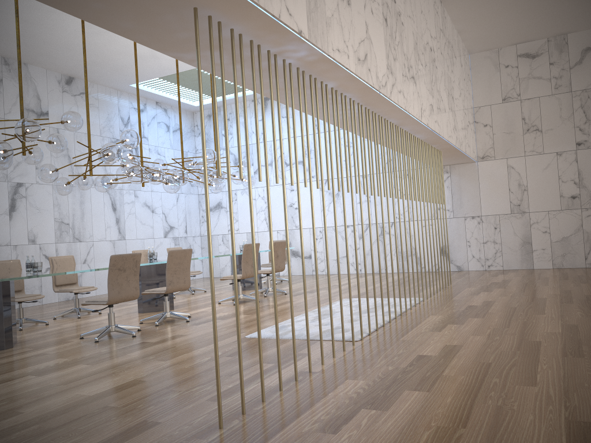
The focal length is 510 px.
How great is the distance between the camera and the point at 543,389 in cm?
324

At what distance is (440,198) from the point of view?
8961 millimetres

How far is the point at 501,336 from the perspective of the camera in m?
4.83

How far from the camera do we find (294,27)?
3543 mm

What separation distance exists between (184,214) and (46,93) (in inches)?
199

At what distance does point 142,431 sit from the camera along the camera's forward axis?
9.77ft

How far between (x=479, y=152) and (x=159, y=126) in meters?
8.36

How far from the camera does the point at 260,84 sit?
3.63 m

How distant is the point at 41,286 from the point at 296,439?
371 inches

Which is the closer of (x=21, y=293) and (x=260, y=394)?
(x=260, y=394)

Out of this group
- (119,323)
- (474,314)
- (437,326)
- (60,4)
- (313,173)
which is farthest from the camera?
(313,173)

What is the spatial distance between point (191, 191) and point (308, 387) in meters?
12.1

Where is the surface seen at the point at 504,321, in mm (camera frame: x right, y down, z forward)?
(2262, 1086, 5549)

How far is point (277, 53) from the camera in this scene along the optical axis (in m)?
3.98

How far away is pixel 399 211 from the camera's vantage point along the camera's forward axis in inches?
260

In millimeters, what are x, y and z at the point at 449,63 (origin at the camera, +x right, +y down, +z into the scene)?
(2775, -2848, 9235)

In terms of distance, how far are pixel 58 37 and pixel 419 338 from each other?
8.42 m

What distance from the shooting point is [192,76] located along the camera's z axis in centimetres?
1245

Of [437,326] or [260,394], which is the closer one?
[260,394]

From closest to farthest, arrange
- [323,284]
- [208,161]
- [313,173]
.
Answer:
[208,161] → [323,284] → [313,173]

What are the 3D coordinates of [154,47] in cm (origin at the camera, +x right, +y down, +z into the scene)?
(-102, -126, 370)

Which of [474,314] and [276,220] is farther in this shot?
[276,220]

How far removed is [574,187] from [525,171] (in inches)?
40.3
